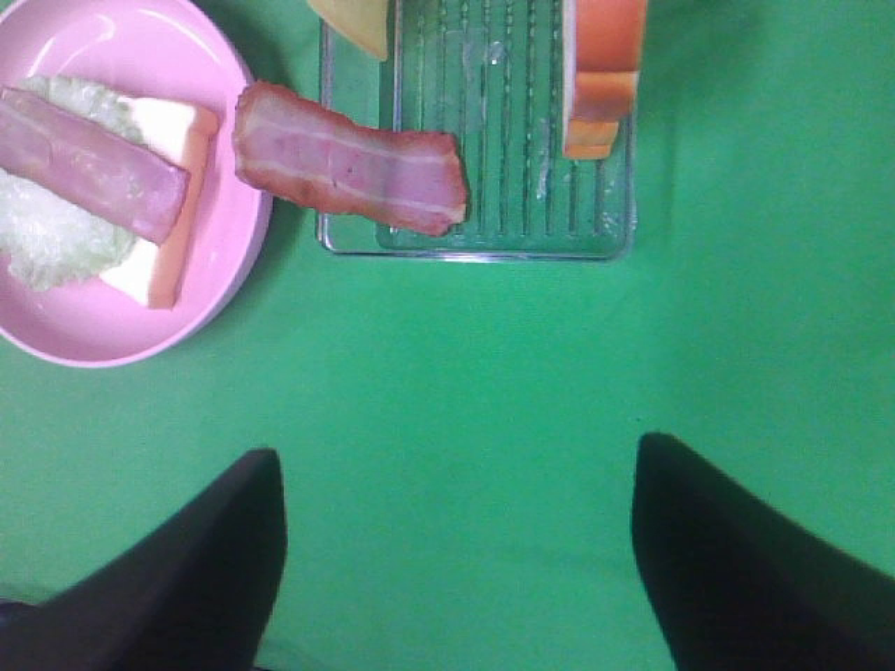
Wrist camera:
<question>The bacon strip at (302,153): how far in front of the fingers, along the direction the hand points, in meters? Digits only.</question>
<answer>0.190</answer>
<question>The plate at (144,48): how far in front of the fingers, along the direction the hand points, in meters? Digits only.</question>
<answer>0.307</answer>
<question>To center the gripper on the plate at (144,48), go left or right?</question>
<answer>left</answer>
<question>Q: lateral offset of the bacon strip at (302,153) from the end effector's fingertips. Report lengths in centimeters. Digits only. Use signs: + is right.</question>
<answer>-5.5</answer>
